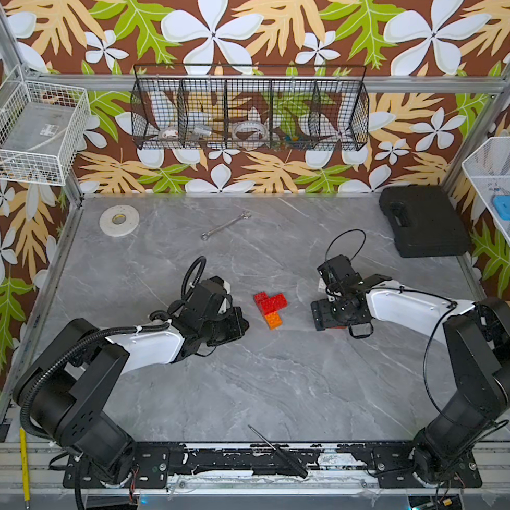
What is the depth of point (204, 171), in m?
1.196
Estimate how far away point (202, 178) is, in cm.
121.9
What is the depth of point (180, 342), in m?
0.648
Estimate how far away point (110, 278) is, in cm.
103.6
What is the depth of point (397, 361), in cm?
89.6
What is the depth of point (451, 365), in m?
0.511
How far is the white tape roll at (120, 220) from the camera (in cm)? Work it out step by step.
True size ≈ 12.7 cm
Opposite edges: (99, 220), (141, 220)
Apparent size = 141 - 99 = 42 px
Focal length ≈ 380 px
Distance = focal length × true size / apparent size = 380 × 12.7 / 42 = 114.9 cm
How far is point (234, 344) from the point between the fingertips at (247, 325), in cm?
5.9
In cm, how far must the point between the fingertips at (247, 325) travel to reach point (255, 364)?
9.2
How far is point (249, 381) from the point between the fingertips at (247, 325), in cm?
12.6
